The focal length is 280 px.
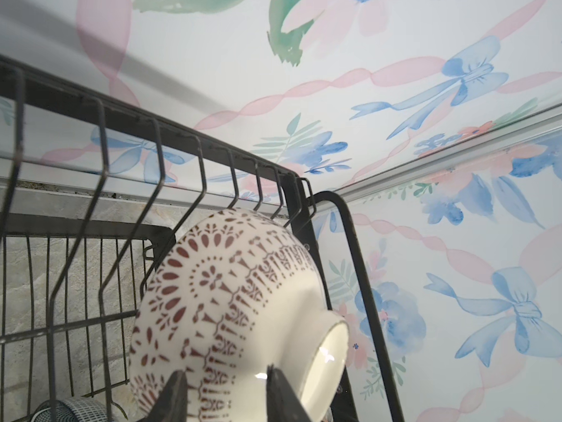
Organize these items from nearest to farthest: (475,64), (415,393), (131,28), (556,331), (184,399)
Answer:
(184,399) → (131,28) → (475,64) → (556,331) → (415,393)

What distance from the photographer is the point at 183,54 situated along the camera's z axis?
0.23 m

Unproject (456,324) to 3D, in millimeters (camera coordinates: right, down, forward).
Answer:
(337, 213, 620)

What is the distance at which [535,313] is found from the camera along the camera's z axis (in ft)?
1.87

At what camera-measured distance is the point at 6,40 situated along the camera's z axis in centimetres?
16.3

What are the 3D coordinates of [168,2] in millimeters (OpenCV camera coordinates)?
(-78, -134, 184)

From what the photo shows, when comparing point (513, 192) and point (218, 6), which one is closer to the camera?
point (218, 6)

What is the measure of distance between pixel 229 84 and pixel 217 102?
0.03 m

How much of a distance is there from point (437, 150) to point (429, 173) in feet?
0.14

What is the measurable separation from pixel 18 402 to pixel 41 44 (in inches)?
10.93

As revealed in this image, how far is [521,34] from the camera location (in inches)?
13.94

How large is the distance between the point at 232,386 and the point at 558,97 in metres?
0.66

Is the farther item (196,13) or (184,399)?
(196,13)

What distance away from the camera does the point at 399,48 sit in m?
0.31

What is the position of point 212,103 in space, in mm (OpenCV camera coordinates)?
(-76, -108, 295)

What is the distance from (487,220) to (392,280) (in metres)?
0.20

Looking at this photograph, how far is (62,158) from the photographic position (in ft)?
0.94

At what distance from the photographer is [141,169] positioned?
0.36 m

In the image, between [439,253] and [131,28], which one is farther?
[439,253]

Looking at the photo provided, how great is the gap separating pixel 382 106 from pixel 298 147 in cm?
12.2

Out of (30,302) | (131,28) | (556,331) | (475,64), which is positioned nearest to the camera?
(131,28)

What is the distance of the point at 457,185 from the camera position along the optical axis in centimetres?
64.5

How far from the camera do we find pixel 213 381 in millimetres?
95
